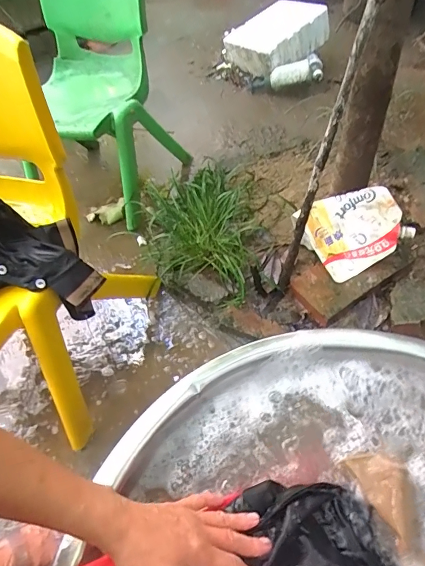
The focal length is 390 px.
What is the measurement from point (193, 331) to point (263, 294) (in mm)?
155

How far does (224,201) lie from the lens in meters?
0.82

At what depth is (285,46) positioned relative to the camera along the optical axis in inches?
53.99

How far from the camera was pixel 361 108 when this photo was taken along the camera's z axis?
0.67 meters

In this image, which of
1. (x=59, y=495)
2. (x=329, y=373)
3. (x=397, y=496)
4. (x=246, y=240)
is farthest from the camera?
(x=246, y=240)

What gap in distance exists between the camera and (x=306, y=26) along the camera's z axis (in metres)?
1.38

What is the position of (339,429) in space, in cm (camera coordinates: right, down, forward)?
(16.1, 18.5, 49.2)

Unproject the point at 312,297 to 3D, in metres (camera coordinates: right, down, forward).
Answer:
(0.188, 0.028, 0.731)

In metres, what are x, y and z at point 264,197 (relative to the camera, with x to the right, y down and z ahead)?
(0.125, -0.205, 0.936)

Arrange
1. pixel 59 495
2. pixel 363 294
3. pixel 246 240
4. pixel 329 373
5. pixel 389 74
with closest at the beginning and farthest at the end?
pixel 59 495, pixel 329 373, pixel 389 74, pixel 363 294, pixel 246 240

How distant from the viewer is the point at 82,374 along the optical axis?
724 mm

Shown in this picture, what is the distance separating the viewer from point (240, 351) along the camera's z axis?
535 mm

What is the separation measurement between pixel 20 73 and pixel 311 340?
18.56 inches

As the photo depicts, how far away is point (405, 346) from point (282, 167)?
2.093 ft

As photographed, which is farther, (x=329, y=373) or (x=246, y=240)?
(x=246, y=240)

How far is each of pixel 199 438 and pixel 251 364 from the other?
0.12 m

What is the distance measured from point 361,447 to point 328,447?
40mm

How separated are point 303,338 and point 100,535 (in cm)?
33.5

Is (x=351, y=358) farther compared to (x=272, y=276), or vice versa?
(x=272, y=276)

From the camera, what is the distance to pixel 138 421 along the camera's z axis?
478 mm

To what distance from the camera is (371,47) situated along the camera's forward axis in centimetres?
60.1

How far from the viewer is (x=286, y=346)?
54.0 cm

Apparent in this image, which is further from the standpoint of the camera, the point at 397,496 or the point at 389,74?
the point at 389,74
